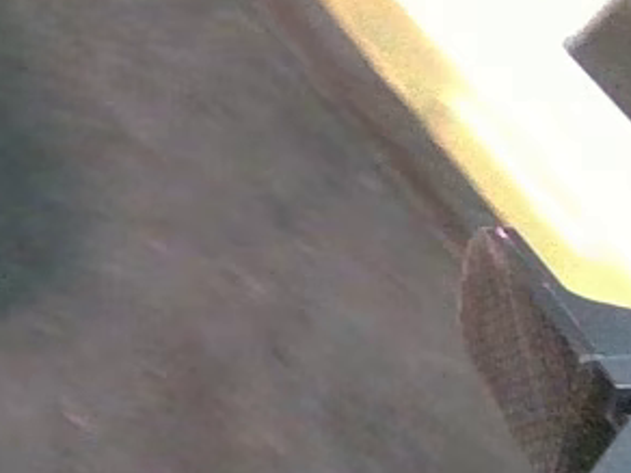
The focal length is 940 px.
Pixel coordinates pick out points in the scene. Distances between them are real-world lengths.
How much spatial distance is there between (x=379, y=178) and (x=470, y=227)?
1.42 inches

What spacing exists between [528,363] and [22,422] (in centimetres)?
12.6

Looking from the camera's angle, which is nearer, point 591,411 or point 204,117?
point 591,411

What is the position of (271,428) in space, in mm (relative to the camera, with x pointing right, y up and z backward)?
(-13, -51, -255)

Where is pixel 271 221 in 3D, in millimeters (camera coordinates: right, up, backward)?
(-15, 5, -300)

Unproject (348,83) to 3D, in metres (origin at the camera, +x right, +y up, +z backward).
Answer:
(0.011, 0.058, -0.361)

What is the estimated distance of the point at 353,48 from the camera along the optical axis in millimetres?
373

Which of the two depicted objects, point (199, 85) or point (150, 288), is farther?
point (199, 85)

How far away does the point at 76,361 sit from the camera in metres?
0.23

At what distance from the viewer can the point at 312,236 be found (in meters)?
0.31

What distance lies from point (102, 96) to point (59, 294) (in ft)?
0.27

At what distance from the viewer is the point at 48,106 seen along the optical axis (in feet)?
0.93

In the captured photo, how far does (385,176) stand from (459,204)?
29mm

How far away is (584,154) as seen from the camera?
1.431 feet

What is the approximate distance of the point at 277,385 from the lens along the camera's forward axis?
26.4 cm

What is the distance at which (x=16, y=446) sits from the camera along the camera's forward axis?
0.700 ft

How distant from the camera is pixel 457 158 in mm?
364

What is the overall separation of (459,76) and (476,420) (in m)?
0.15

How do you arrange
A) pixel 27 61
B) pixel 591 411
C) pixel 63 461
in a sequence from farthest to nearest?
pixel 27 61 > pixel 63 461 > pixel 591 411

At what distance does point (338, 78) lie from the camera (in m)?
0.36

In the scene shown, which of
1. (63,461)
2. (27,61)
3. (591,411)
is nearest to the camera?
(591,411)

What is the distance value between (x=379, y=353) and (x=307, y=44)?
13.2 cm
